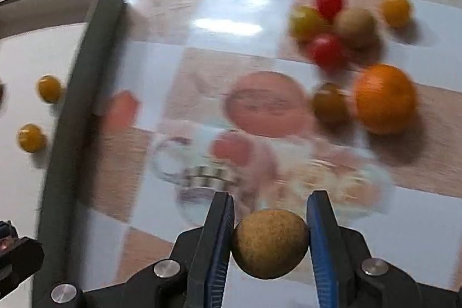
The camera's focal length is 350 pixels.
Set the gripper width for the red tomato at (325, 50): how wide is it?
a: 2.0 centimetres b: 8.2 centimetres c: 5.1 centimetres d: 3.2 centimetres
a
the depth at the brown fruit at (269, 238)?
a: 15.9 centimetres b: 10.6 centimetres c: 4.7 centimetres d: 7.1 centimetres
b
How far off is the tangerine at (384, 91) from whoever took this picture?
a: 34.7 centimetres b: 16.8 centimetres c: 147.0 centimetres d: 71.4 centimetres
b
The red tomato at (325, 50) — depth?
a: 19.7 centimetres b: 30.1 centimetres
a
